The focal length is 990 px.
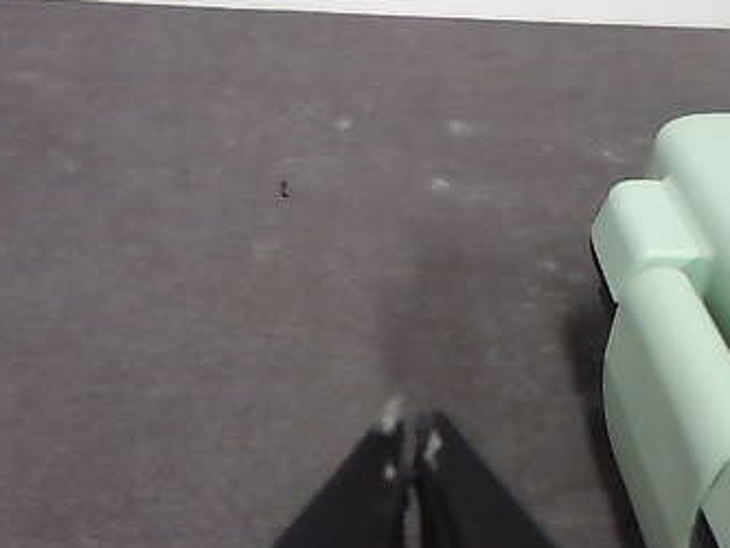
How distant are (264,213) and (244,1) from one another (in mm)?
300

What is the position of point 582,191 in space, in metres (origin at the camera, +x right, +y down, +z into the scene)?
(0.105, -0.040, 0.476)

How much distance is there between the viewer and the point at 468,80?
593 mm

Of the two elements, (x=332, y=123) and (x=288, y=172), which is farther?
(x=332, y=123)

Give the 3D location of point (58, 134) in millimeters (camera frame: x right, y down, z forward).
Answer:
(-153, -70, 503)

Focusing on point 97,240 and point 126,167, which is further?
point 126,167

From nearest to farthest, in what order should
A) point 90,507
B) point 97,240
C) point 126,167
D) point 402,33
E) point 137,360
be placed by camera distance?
point 90,507 < point 137,360 < point 97,240 < point 126,167 < point 402,33

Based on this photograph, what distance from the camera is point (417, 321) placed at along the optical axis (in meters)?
0.38

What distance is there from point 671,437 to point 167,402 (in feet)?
0.55

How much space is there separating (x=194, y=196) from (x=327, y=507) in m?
0.37

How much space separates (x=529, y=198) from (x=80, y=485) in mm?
252

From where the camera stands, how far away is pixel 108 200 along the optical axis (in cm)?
44.7

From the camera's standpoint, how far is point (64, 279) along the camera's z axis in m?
0.39

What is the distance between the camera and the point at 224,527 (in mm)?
290

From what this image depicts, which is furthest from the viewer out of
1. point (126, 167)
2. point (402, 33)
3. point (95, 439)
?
point (402, 33)

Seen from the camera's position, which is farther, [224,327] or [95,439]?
[224,327]

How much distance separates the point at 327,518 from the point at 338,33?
1.923ft

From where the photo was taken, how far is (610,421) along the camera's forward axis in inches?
11.77

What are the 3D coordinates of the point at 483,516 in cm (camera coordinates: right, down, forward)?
(1.1, 2.2, 9.3)

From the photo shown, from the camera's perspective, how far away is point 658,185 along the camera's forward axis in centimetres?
31.2

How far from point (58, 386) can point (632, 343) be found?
0.615ft

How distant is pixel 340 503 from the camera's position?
9.7cm

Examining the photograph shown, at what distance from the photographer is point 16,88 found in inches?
21.66
